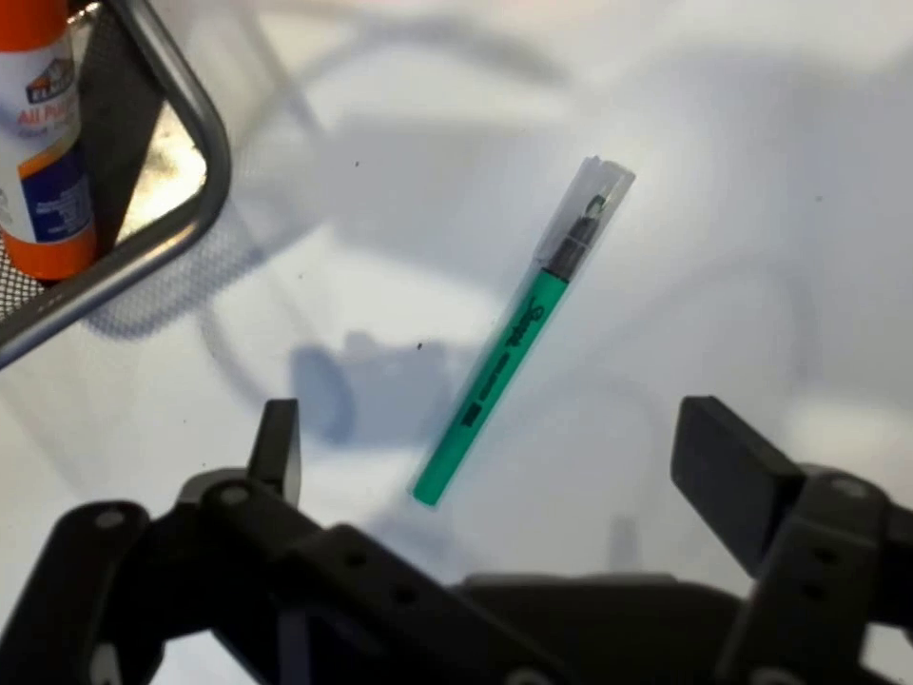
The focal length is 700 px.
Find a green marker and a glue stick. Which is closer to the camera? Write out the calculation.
Green marker: at (602, 182), depth ≈ 24.0 cm
Glue stick: at (10, 46), depth ≈ 15.3 cm
Compare the depths: 15.3 < 24.0
Answer: glue stick
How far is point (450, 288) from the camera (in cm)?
24.5
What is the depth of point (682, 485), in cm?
15.8
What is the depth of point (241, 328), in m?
0.244
